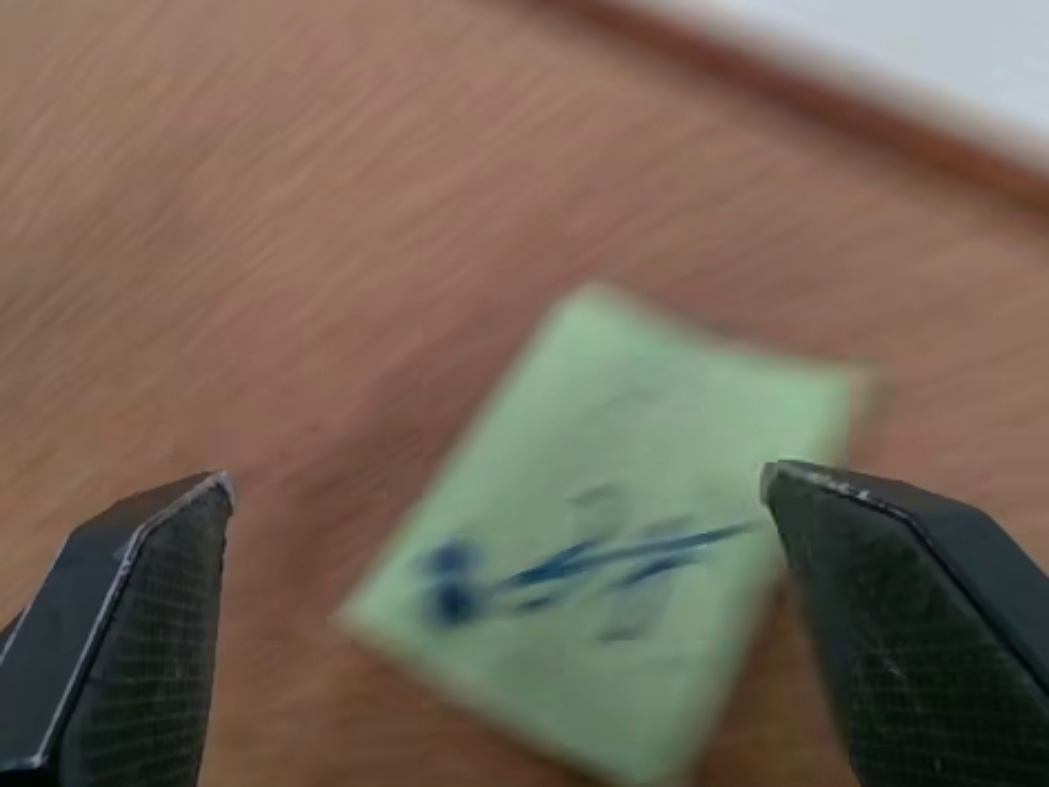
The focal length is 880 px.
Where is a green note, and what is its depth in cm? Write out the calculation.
Pixel: (623, 574)
Edge pixels: (458, 444), (768, 595)
Size in pixels = sqrt((768 - 458)^2 + (595 - 444)^2) = 345 px
Actual size ≈ 5.3 cm
Distance = focal length * actual size / size in pixels = 880 * 5.3 / 345 = 13.5 cm
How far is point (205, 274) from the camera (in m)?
0.173
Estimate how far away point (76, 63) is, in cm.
21.7
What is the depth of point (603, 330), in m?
0.156
